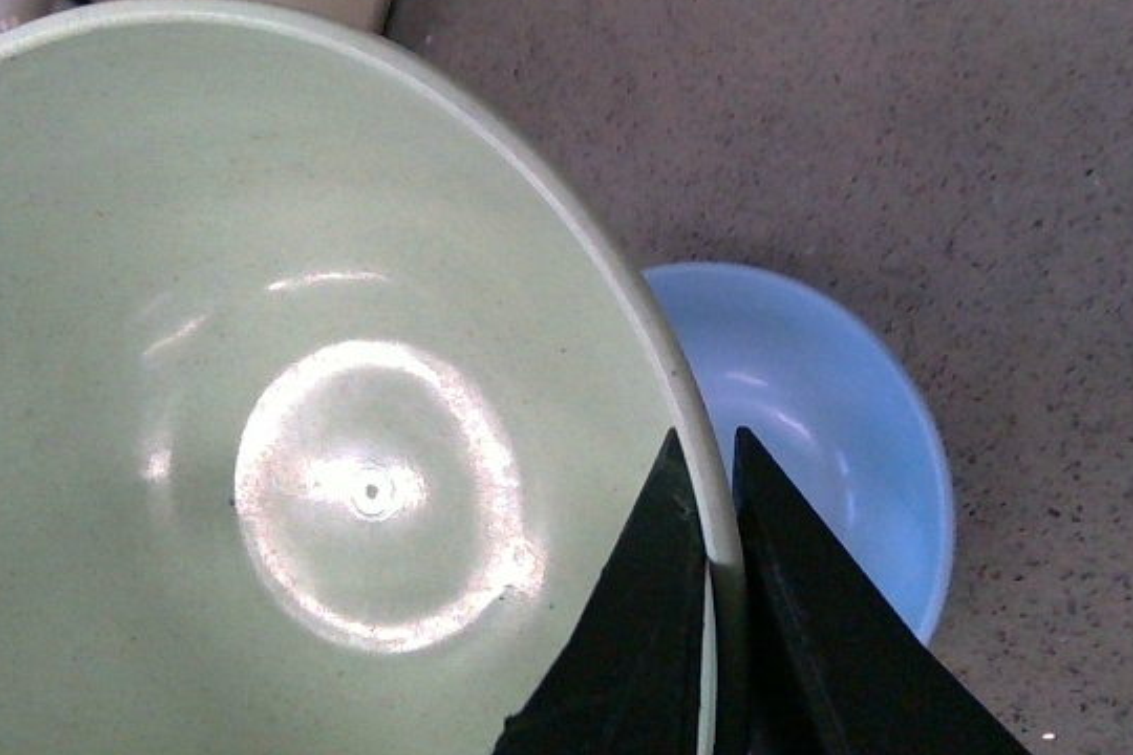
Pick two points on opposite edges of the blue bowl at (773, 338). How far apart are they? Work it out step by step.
Real size ≈ 10.4 cm
Edges: (652, 268), (953, 536)
Size in the image = √((953 − 652)² + (536 − 268)²) = 403 px
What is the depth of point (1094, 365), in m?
0.253
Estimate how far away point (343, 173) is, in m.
0.122
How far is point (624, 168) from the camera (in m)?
0.323
